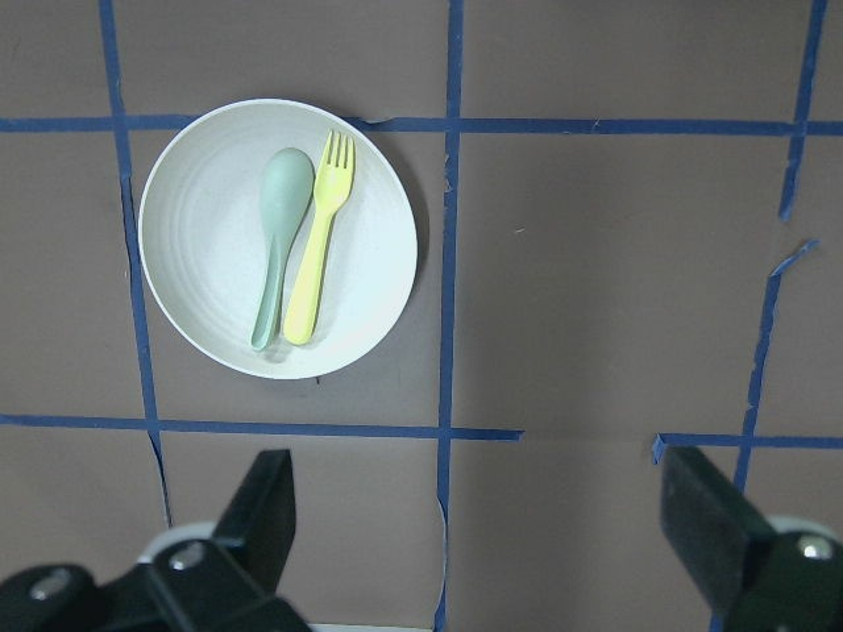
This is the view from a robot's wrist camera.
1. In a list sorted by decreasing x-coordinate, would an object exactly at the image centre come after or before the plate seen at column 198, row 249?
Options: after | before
before
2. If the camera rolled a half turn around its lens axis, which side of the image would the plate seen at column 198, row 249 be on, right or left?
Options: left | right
right
